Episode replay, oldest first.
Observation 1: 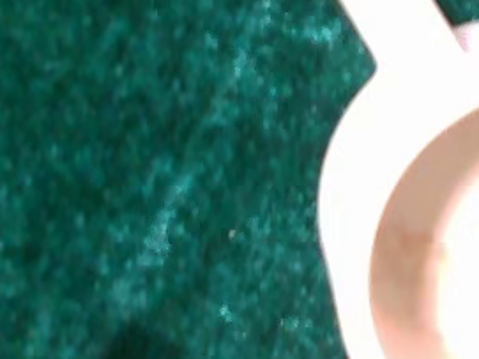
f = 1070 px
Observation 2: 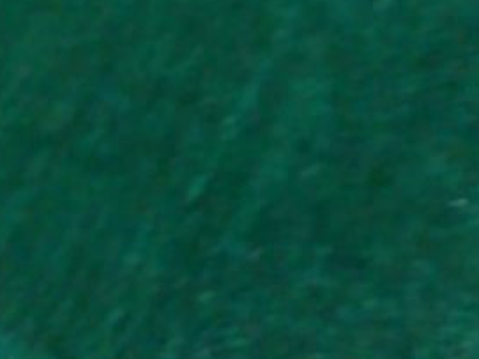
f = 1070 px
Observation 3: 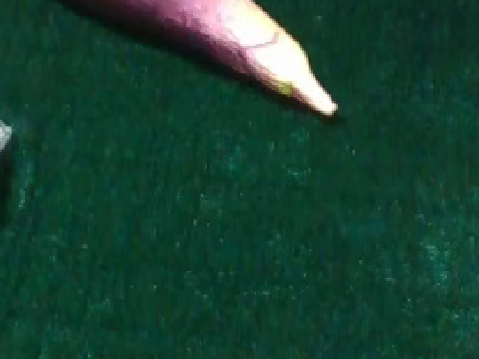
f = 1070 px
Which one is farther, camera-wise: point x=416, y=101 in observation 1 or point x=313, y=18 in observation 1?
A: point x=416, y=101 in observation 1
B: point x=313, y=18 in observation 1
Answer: B
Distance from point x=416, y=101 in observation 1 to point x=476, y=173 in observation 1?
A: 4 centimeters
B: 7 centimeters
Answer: A
